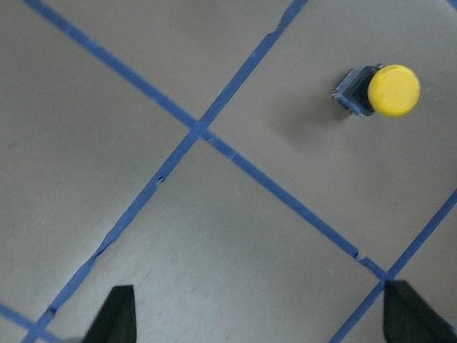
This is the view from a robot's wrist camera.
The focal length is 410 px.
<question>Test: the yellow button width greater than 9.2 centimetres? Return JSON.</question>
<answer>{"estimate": false}</answer>
